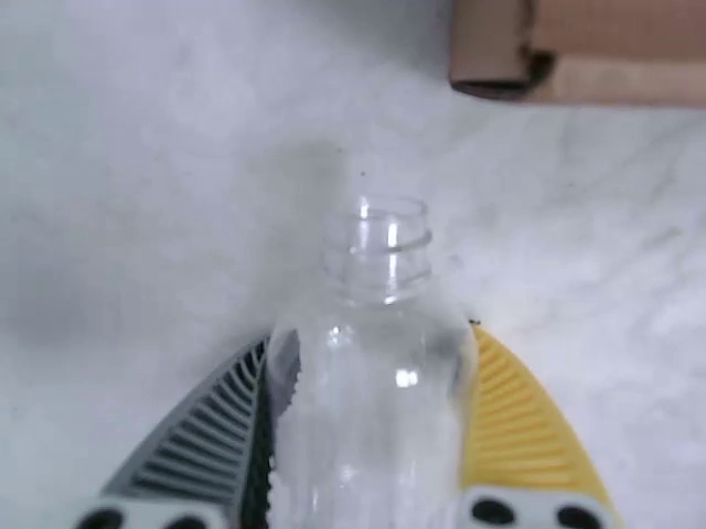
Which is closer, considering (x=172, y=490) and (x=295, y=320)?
(x=172, y=490)

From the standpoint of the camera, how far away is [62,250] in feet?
0.39

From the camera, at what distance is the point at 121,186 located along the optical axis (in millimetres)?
113

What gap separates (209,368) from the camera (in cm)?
12.8

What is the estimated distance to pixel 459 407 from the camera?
12.7 centimetres

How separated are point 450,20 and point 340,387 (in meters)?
0.09

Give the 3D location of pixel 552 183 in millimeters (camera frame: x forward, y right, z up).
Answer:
(111, 43, 19)

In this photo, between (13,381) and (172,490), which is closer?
(172,490)

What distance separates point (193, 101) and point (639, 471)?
14.7 cm

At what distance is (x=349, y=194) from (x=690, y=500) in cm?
12.8

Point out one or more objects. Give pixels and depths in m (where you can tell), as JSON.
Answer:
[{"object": "box", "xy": [574, 49], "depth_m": 0.050}, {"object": "clear bottle", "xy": [381, 252]}]

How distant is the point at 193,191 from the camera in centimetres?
11.3

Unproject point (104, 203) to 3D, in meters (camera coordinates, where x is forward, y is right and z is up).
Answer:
(0.114, -0.057, 0.015)

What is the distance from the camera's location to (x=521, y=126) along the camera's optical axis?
4.21 inches

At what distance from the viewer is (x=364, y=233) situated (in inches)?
4.89

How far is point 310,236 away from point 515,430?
0.06m

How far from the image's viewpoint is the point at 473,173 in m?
0.11
